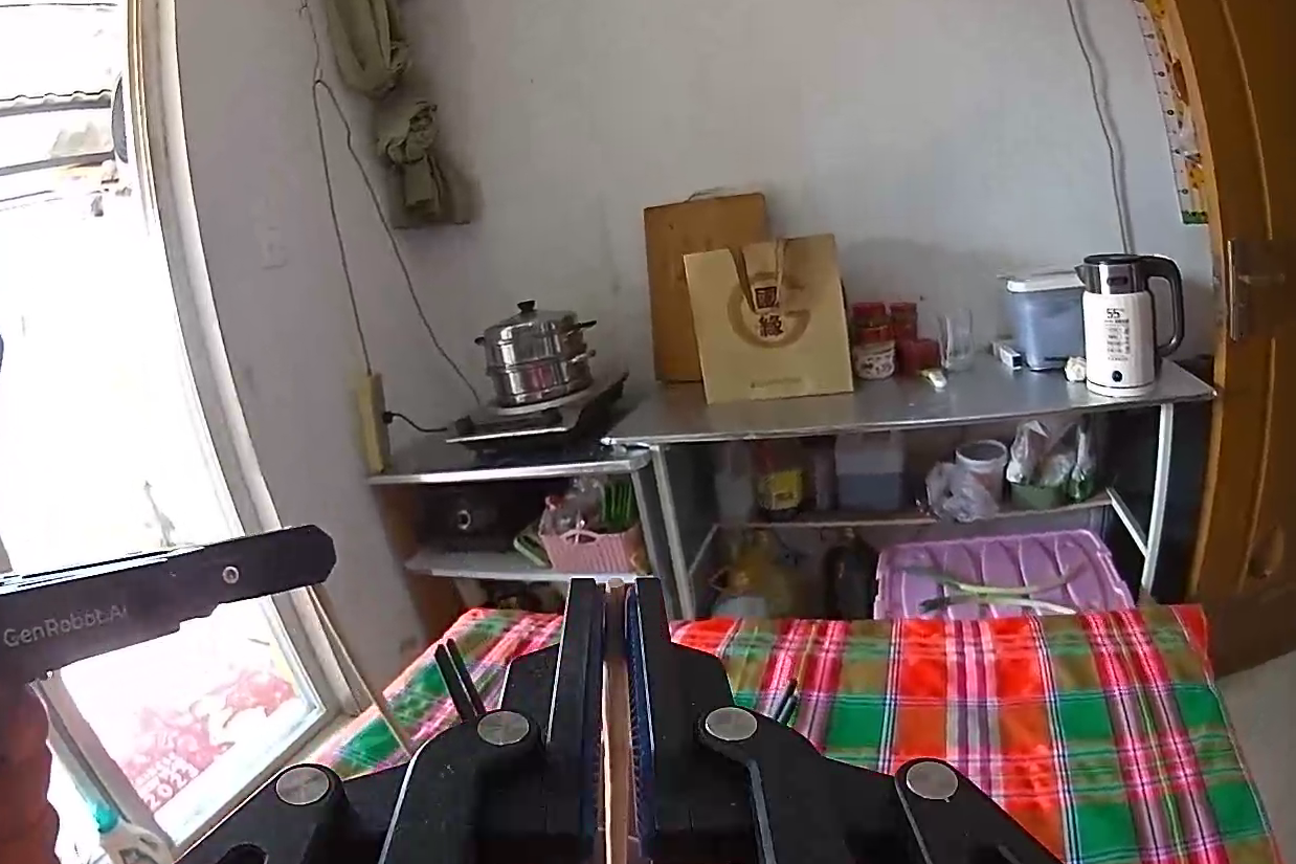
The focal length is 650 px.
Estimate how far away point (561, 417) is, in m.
1.327
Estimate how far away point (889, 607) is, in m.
1.156
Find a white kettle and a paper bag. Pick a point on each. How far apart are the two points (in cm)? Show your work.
White kettle: pixel (1120, 308), depth: about 81.0 cm
Paper bag: pixel (771, 327), depth: about 125.3 cm
Gap across the image: about 53.2 cm
Depth gap = 125.3 - 81.0 = 44.3 cm
Total distance = sqrt(gap across the image^2 + depth gap^2) = sqrt(53.2^2 + 44.3^2) = 69.2 cm
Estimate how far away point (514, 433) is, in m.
1.337
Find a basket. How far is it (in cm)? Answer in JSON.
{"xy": [590, 554], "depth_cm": 134.5}
